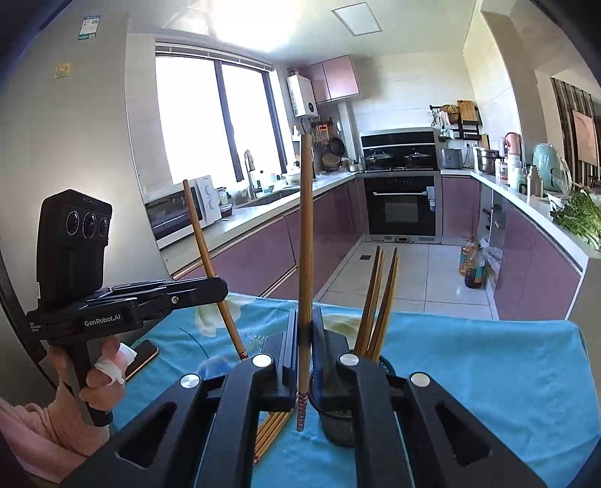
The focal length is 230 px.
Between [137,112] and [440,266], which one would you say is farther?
[440,266]

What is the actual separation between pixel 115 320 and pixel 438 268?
212.5cm

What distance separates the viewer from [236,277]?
3.207 feet

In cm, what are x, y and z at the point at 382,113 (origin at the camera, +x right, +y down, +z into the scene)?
(97.7, -177.6, 226.6)

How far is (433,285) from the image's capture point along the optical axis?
5.234 feet

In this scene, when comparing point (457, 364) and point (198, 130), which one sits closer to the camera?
point (457, 364)

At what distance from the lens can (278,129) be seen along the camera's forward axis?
2.228 metres

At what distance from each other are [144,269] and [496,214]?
194.6cm

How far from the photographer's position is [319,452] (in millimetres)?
203

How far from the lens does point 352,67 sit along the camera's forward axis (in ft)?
6.325

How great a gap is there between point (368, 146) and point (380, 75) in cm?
100.8

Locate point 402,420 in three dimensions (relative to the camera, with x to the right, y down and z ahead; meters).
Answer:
(0.035, 0.056, 0.060)

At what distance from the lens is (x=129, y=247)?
19.18 inches

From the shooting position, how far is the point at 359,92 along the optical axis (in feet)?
6.738

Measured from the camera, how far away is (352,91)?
6.818 feet

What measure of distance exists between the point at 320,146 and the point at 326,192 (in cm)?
123.5

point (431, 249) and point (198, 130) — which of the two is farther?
point (431, 249)

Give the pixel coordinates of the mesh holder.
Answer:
(340,424)
